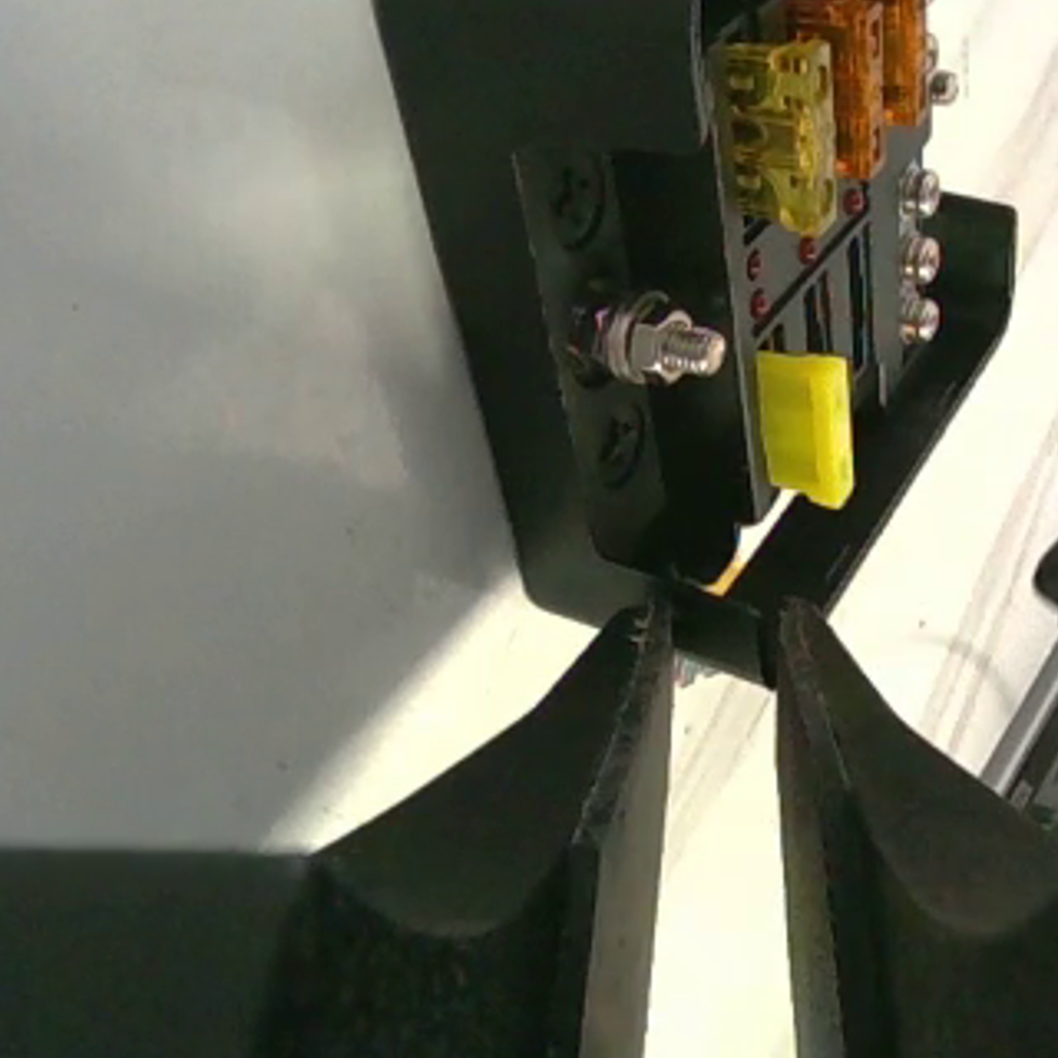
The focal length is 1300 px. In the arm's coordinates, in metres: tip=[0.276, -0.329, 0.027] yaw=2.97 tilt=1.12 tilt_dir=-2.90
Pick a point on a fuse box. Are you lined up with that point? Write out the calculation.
Fuse box: at (672, 77)
Spot straight below the gripper: (666, 617)
Gap right in the picture ~ -0.014 m
Gap up in the picture ~ 0.066 m
Picture right, in the arm's axes = (cos(yaw), sin(yaw)) = (cos(2.97), sin(2.97)) = (-0.985, 0.171)
Picture up, in the arm's axes = (-sin(yaw), cos(yaw)) = (-0.171, -0.985)
Move = gap right * picture right + gap up * picture up = -0.014 * (-0.985, 0.171) + 0.066 * (-0.171, -0.985) = (0.003, -0.067) m
Goal = tip + move = (0.276, -0.329) + (0.003, -0.067) = (0.279, -0.396) m
Distance to move = sqrt(0.003**2 + (-0.067)**2) = 0.067 m
Lined up (within 0.02 m)? 0.067 >= 0.02, so no
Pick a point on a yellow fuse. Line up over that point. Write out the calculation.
Yellow fuse: at (805, 391)
Spot straight below the gripper: (666, 617)
Gap right in the picture ~ 0.014 m
Gap up in the picture ~ 0.026 m
Picture right, in the arm's axes = (cos(yaw), sin(yaw)) = (cos(2.97), sin(2.97)) = (-0.985, 0.171)
Picture up, in the arm's axes = (-sin(yaw), cos(yaw)) = (-0.171, -0.985)
Move = gap right * picture right + gap up * picture up = 0.014 * (-0.985, 0.171) + 0.026 * (-0.171, -0.985) = (-0.018, -0.023) m
Goal = tip + move = (0.276, -0.329) + (-0.018, -0.023) = (0.258, -0.352) m
Distance to move = sqrt((-0.018)**2 + (-0.023)**2) = 0.029 m
Lined up to begin with (within 0.02 m)? 0.029 >= 0.02, so no
